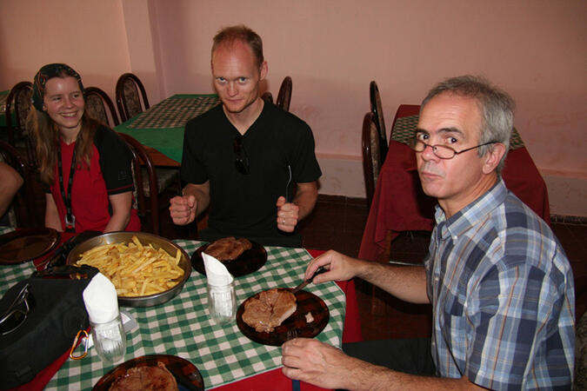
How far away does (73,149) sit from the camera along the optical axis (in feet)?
7.29

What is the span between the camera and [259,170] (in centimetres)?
222

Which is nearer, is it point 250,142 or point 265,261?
point 265,261

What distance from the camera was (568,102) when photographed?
3.90 metres

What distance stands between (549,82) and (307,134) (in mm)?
2911

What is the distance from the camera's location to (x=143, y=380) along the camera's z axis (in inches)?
44.7

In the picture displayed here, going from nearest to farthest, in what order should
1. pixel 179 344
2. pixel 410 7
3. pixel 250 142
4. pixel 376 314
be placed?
1. pixel 179 344
2. pixel 250 142
3. pixel 376 314
4. pixel 410 7

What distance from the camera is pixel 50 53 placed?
486 centimetres

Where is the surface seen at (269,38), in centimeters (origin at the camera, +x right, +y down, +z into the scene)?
(-25, -160, 426)

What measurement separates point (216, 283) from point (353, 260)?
1.96ft

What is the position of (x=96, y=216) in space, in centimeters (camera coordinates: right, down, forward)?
(-110, 12, 233)

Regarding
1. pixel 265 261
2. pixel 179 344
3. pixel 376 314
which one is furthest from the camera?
pixel 376 314

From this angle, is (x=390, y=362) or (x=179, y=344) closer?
(x=179, y=344)

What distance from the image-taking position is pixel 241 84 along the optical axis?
201 cm

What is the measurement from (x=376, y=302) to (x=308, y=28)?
2738mm

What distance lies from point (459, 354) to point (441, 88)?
84 cm

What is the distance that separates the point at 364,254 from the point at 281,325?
1.44 meters

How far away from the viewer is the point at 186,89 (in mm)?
4707

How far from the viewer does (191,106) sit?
4102mm

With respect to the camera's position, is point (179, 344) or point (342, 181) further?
point (342, 181)

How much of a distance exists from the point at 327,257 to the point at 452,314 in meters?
0.49

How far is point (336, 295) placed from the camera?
152cm

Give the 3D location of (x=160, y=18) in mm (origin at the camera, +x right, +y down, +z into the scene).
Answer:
(-1402, -1865, 4410)
